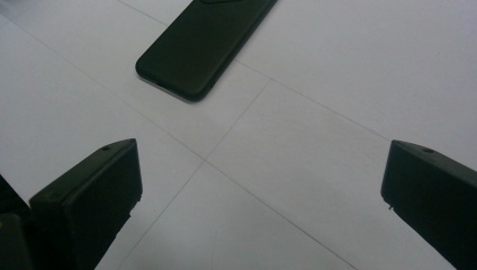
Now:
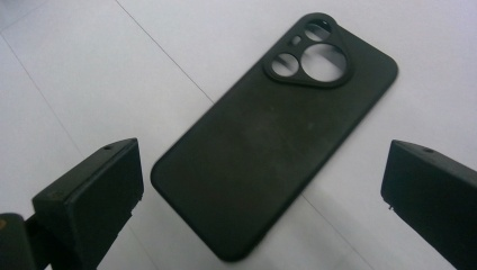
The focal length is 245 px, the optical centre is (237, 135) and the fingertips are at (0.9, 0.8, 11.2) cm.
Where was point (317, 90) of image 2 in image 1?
[232, 2]
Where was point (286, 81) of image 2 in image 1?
[213, 2]
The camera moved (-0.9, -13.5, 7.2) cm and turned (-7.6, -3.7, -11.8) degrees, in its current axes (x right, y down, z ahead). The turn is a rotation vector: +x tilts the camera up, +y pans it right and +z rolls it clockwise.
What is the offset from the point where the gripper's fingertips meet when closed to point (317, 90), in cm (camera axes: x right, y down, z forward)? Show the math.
Match in image 1: (232, 2)
Lens distortion: small
Corrected for the turn = (232, 2) rotated by (7.6, 3.7, 11.8) degrees = (281, -40)
Disparity in y = -40 - 90 = -130 px
Pixels from centre = -40 - 135 = -175 px
Depth = (focal length * move down - pixels from centre * move ahead) / disparity = (245 * (-13.5) - (-175) * 7.2) / (-130) = (-3307.5 - (-1260)) / (-130) = -2047.5 / (-130) = 15.8 cm
Right of the camera = (x - centre x) * depth / focal length = (317 - 237) * 15.8 / 245 = 5.2 cm
Down from the camera = (y - centre y) * depth / focal length = (90 - 135) * 15.8 / 245 = -2.9 cm
Offset = (right, down, depth) - fingertips = (5.2, -2.9, 15.8) - (0.9, 0.8, 11.2) = (4.3, -3.7, 4.6) cm
Between the fingers? no
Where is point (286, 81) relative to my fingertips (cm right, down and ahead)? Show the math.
Match in image 1: (213, 2)
Lens distortion: small
Corrected for the turn = (213, 2) rotated by (7.6, 3.7, 11.8) degrees = (261, -44)
Disparity in y = -44 - 81 = -125 px
Pixels from centre = -44 - 135 = -179 px
Depth = (focal length * move down - pixels from centre * move ahead) / disparity = (245 * (-13.5) - (-179) * 7.2) / (-125) = (-3307.5 - (-1288.8)) / (-125) = -2018.7 / (-125) = 16.1 cm
Right of the camera = (x - centre x) * depth / focal length = (286 - 237) * 16.1 / 245 = 3.2 cm
Down from the camera = (y - centre y) * depth / focal length = (81 - 135) * 16.1 / 245 = -3.5 cm
Offset = (right, down, depth) - fingertips = (3.2, -3.5, 16.1) - (0.9, 0.8, 11.2) = (2.3, -4.3, 4.9) cm
Between the fingers? no
